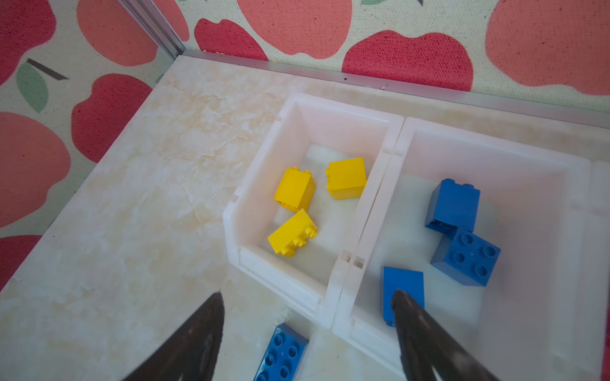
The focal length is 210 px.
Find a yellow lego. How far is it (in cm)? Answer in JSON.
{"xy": [291, 236], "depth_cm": 22.1}
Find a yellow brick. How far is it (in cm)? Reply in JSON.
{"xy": [346, 173], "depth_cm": 23.1}
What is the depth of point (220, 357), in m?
0.225
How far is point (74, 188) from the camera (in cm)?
42.4
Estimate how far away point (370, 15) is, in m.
0.272
